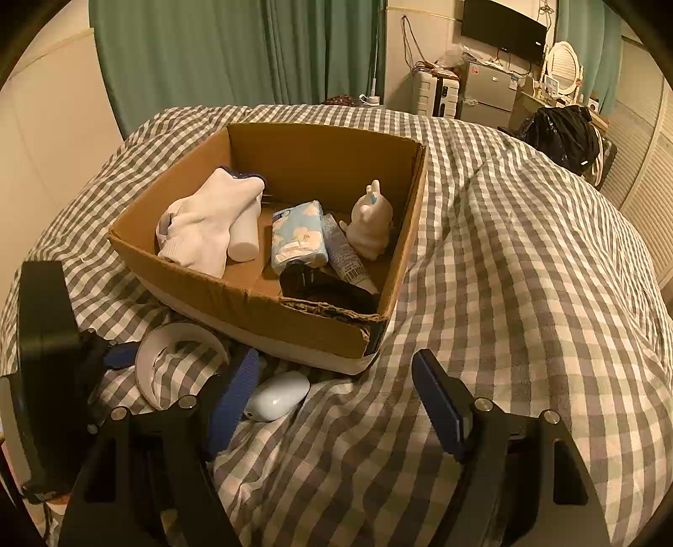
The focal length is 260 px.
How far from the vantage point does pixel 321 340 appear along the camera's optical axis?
0.430 ft

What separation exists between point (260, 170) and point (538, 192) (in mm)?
331

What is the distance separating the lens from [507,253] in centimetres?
17.2

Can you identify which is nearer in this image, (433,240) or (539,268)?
(539,268)

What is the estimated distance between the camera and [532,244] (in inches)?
6.31

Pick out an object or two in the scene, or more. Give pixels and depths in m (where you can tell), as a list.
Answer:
- tube (345, 253): 0.246 m
- mouse (278, 396): 0.159 m
- ring (147, 370)
- white cylinder (244, 244): 0.237 m
- blue tissue pack (299, 236): 0.239 m

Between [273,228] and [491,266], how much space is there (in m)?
0.206

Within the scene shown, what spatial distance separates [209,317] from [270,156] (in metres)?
0.189

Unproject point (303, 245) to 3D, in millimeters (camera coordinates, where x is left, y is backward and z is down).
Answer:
(30, -233, -34)

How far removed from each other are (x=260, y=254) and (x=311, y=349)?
0.148 m

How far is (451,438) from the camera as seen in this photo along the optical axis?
0.065 m

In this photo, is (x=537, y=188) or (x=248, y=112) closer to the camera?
(x=537, y=188)

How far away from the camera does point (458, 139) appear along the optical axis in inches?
13.18

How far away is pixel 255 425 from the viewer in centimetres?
15.5

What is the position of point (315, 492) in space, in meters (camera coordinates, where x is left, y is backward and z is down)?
(0.010, -0.099, 0.105)

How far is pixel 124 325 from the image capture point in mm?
173

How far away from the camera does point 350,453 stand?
10.6 cm

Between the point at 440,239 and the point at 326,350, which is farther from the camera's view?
the point at 440,239
